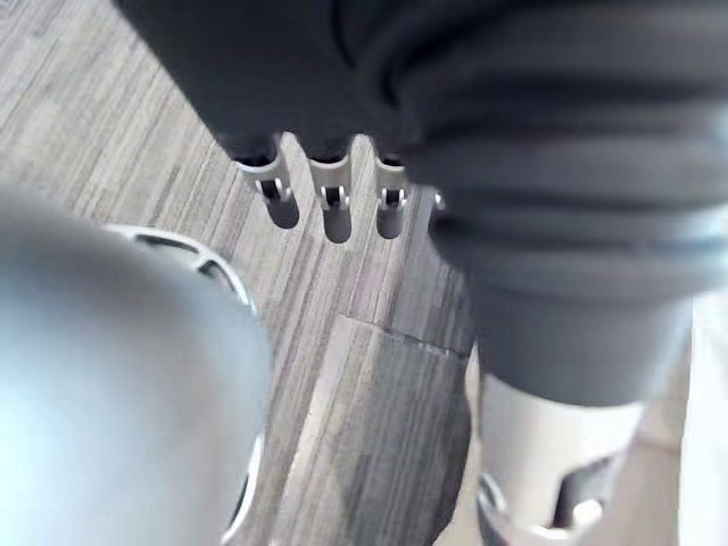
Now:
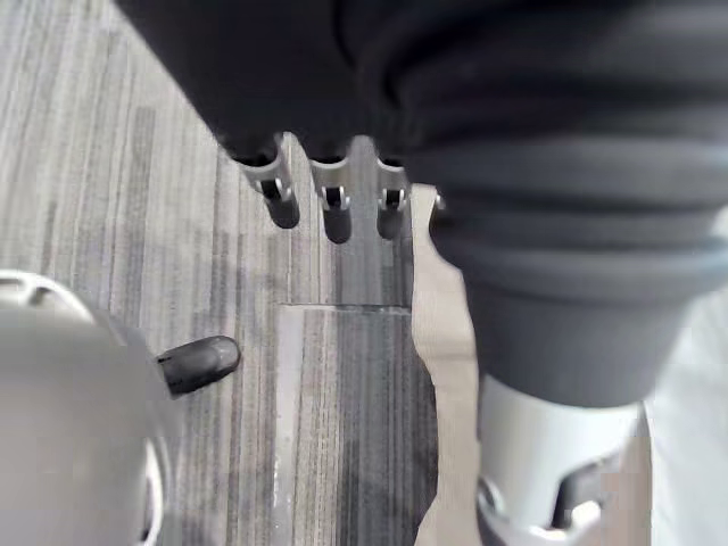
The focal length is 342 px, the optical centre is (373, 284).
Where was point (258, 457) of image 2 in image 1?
[284, 446]
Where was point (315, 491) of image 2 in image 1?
[323, 492]
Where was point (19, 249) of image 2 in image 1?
[135, 196]
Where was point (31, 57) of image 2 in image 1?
hidden
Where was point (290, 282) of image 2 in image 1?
[353, 297]
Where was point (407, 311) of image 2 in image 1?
[441, 351]
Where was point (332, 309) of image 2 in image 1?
[380, 331]
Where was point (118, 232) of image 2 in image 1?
[224, 209]
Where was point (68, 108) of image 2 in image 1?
hidden
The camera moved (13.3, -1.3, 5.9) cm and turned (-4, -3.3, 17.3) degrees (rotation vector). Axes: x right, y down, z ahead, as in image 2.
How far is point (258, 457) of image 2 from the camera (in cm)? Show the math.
Match in image 1: (284, 446)
Lens distortion: small
With the camera's turn undone = (284, 446) rotated by (4, 3.3, -17.3) degrees = (353, 432)
Disparity in x = 353 - 258 = 95 px
Pixels from centre = 353 - 373 = -20 px
Depth = (focal length * move right - pixels from centre * move ahead) / disparity = (342 * 13.3 - (-20) * 5.9) / 95 = (4548.6 - (-118)) / 95 = 4666.6 / 95 = 49.1 cm
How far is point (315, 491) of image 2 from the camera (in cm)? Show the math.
Match in image 1: (323, 492)
Lens distortion: small
With the camera's turn undone = (323, 492) rotated by (4, 3.3, -17.3) degrees = (402, 463)
Disparity in x = 402 - 315 = 87 px
Pixels from centre = 402 - 373 = 29 px
Depth = (focal length * move right - pixels from centre * move ahead) / disparity = (342 * 13.3 - 29 * 5.9) / 87 = (4548.6 - 171.1) / 87 = 4377.5 / 87 = 50.3 cm
